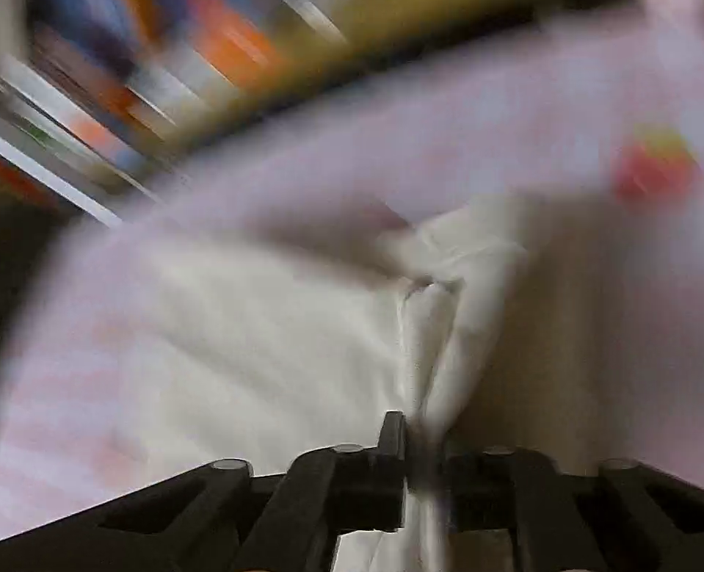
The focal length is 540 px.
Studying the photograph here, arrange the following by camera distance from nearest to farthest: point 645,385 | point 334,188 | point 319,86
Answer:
point 645,385 → point 334,188 → point 319,86

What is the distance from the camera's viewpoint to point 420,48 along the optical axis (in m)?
0.297

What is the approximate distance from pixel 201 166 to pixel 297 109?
0.334ft

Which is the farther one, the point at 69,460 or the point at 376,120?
the point at 69,460

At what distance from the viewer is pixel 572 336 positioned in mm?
164

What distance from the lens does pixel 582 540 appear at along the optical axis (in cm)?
5.9

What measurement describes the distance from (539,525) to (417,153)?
0.693 feet

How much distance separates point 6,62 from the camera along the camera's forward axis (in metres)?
0.378

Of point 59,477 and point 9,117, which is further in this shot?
point 9,117

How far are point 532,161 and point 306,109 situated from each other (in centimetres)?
18.4

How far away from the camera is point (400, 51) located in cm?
30.5

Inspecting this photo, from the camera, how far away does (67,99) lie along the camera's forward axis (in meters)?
0.420

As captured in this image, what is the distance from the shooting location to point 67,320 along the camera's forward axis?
1.538ft

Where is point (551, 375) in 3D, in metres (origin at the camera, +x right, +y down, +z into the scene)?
(0.062, 0.028, 0.162)

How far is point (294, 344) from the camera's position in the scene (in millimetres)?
190

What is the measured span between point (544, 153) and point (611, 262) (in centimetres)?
6.0

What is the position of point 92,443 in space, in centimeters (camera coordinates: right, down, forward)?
(-18.1, 10.6, 33.6)

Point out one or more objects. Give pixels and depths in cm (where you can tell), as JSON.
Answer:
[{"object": "white garment", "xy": [258, 320]}, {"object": "pink mat", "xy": [653, 320], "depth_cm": 14.7}]
